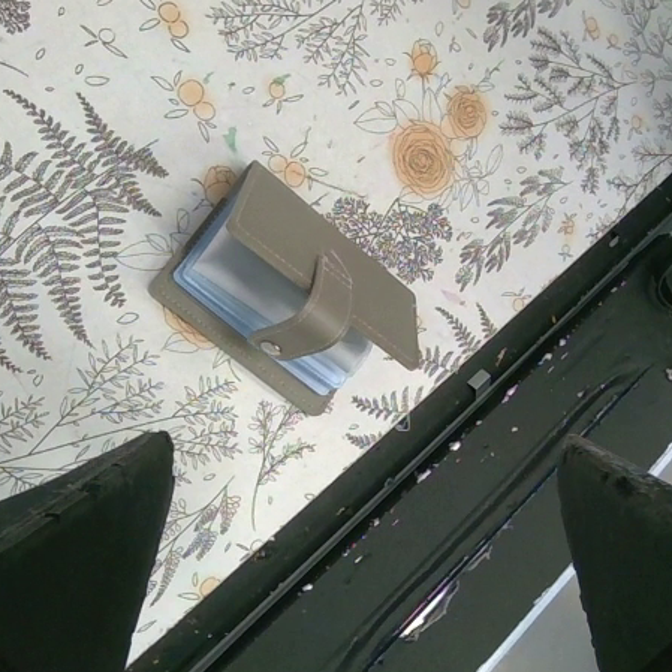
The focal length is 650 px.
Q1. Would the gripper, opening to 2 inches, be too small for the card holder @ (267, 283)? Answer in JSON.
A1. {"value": true}

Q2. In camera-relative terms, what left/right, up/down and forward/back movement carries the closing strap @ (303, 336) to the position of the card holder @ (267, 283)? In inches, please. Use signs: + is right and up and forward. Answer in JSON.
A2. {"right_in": -0.7, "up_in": 1.0, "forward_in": 0.6}

